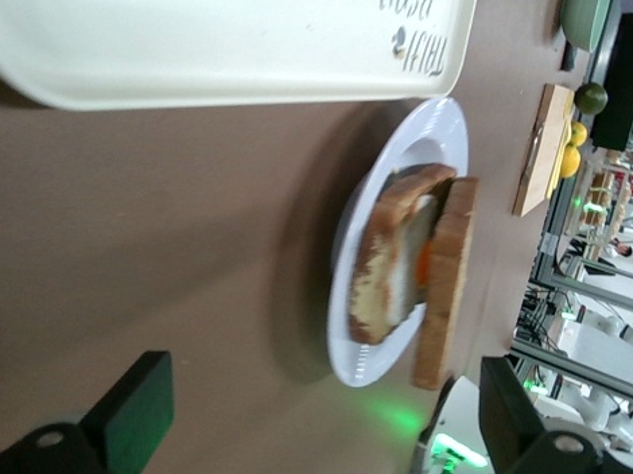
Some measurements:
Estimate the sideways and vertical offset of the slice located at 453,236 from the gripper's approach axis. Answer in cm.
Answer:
Aligning the claw with the slice located at 453,236 in the end effector's frame takes 6.5 centimeters to the right and 2.1 centimeters up.
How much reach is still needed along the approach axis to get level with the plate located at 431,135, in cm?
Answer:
Approx. 22.1 centimeters.
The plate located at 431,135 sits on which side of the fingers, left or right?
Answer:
That's right.
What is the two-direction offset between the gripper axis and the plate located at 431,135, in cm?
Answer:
The gripper should go 6.2 centimeters to the right and 8.1 centimeters up.
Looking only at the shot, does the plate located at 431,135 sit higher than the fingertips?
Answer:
Yes.
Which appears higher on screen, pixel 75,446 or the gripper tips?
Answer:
The gripper tips are higher in the shot.
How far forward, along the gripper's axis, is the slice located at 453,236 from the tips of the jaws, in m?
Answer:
Something like 0.148 meters.
